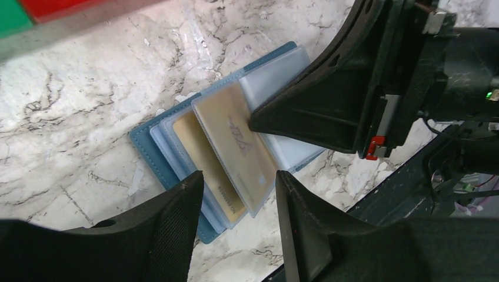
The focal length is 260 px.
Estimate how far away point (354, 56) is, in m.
0.146
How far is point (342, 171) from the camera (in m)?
0.271
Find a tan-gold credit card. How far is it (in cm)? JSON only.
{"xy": [222, 110], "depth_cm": 18.3}
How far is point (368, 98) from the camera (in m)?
0.154
